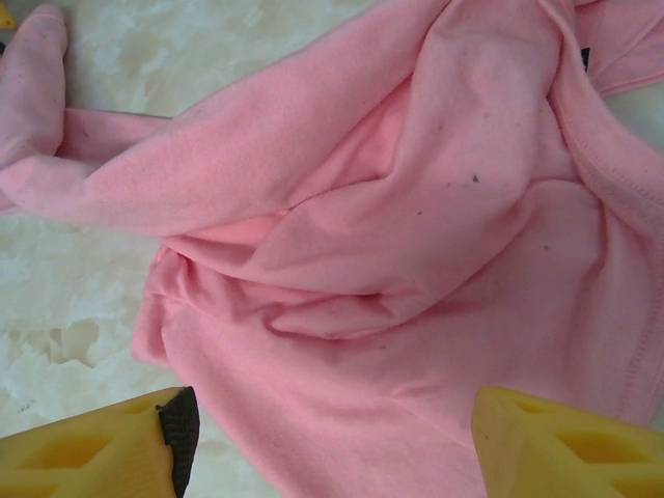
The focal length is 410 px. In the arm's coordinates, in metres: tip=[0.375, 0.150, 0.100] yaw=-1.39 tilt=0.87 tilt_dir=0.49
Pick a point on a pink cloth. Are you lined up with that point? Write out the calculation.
Pink cloth: at (407, 218)
Where the gripper would land if lowered straight down: (404, 408)
Gap right in the image ≈ 0.011 m
Gap up in the image ≈ 0.075 m
Image right, in the arm's axes = (cos(yaw), sin(yaw)) = (cos(-1.39), sin(-1.39)) = (0.180, -0.984)
Image up, in the arm's axes = (-sin(yaw), cos(yaw)) = (0.984, 0.180)
Move = gap right × image right + gap up × image up = 0.011 × (0.180, -0.984) + 0.075 × (0.984, 0.180) = (0.076, 0.003) m
Goal = tip + move = (0.375, 0.150) + (0.076, 0.003) = (0.451, 0.153) m
Length of the move = √(0.076² + 0.003²) = 0.076 m
Lined up (within 0.02 m)? 0.076 ≥ 0.02, so no
